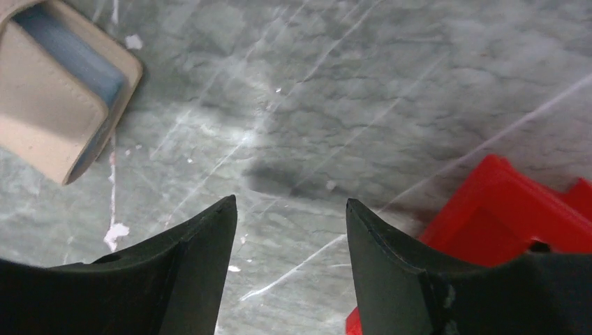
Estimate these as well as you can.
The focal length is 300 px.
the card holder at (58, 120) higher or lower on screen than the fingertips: Higher.
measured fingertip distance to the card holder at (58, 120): 10.6 centimeters.
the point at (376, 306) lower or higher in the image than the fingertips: Lower.
